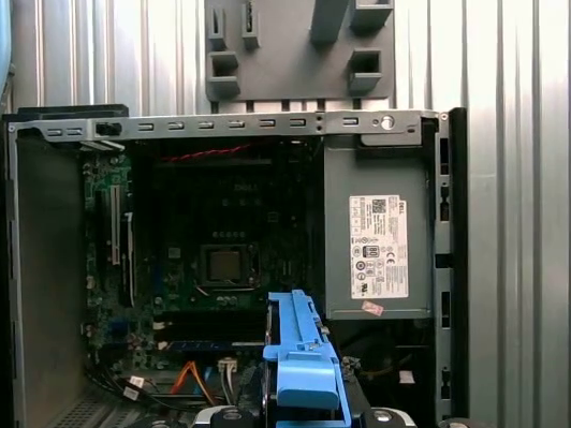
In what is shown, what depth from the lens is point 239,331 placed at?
454 millimetres

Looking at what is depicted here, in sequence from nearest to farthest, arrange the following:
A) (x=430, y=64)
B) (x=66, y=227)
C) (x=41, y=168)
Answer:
(x=41, y=168) < (x=66, y=227) < (x=430, y=64)

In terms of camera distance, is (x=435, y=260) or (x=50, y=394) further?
(x=50, y=394)

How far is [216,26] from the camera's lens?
453 mm

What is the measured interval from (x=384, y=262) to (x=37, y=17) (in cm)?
47.0

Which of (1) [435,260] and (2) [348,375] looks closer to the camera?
(2) [348,375]

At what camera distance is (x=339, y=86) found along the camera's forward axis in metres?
0.47

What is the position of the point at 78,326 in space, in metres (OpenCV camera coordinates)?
(-0.221, 0.120, 0.443)

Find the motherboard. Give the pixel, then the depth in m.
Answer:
(225,264), 0.457 m

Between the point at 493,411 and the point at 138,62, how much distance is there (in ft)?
1.84

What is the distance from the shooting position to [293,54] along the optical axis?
470 mm

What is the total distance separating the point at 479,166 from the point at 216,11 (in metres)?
0.33

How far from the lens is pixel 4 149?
30.9 centimetres

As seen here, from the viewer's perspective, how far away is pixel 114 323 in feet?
1.50

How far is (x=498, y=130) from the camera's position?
476 millimetres

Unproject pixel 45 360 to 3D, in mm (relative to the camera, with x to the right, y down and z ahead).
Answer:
(-217, 133, 372)

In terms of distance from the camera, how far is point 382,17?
17.72 inches

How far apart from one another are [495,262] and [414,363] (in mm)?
211
